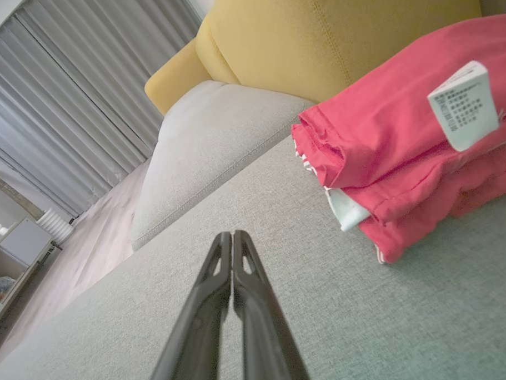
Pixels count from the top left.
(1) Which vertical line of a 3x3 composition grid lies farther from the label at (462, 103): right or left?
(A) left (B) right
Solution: (A) left
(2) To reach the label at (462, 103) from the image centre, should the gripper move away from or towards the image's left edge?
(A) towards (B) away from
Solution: (B) away from
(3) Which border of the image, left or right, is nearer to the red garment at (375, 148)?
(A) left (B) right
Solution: (B) right
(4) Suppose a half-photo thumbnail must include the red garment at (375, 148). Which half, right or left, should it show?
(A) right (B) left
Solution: (A) right
